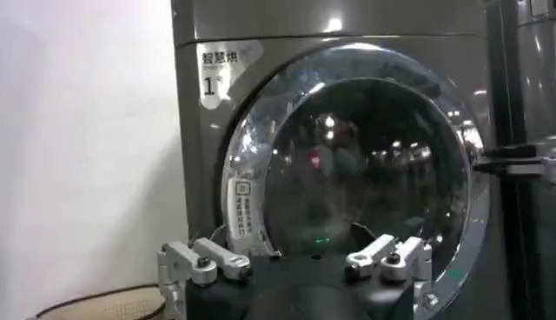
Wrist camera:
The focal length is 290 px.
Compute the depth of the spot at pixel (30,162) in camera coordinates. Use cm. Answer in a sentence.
The distance from the camera to the spot at pixel (30,162) is 113.2 cm.
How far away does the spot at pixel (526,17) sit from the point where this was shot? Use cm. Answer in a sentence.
The image puts the spot at pixel (526,17) at a depth of 62.8 cm.
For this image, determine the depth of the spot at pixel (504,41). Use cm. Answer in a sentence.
The image puts the spot at pixel (504,41) at a depth of 64.7 cm.
